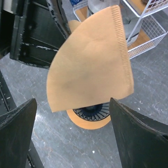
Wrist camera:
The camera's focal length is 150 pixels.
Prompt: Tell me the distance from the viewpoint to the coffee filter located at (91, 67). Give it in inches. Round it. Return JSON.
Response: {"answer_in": 7}

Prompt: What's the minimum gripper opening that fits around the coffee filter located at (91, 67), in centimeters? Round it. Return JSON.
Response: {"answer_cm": 8}

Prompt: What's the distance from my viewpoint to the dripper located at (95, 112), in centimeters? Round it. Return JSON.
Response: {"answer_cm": 34}

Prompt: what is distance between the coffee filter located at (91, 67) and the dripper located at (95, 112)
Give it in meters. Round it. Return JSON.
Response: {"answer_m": 0.19}

